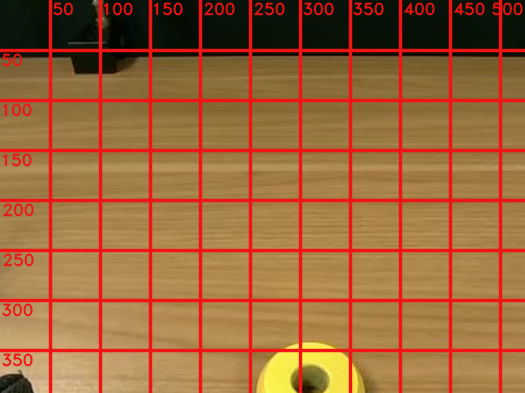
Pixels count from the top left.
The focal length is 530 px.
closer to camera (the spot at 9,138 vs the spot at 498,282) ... The spot at 498,282.
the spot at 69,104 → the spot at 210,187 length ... 21.1 cm.
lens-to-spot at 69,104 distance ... 52.5 cm.
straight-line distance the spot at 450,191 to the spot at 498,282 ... 9.5 cm.
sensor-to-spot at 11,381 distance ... 9.0 cm.
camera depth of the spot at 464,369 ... 26.1 cm.
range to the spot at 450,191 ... 38.4 cm.
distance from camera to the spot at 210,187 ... 40.0 cm.
